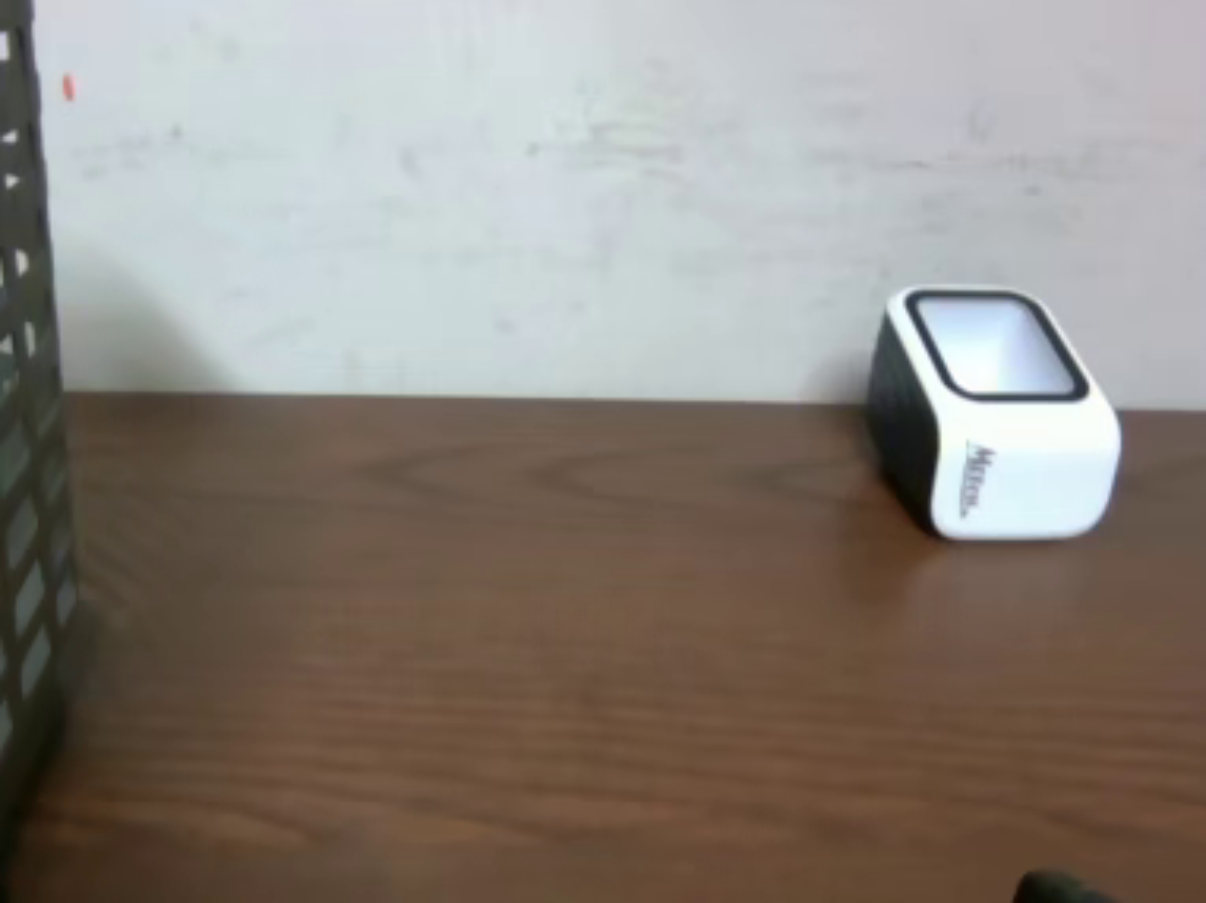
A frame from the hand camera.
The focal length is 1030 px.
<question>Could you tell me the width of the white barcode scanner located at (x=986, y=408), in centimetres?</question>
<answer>11.5 centimetres</answer>
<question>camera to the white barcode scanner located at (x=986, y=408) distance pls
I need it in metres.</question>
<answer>It's roughly 0.464 metres from the lens.</answer>
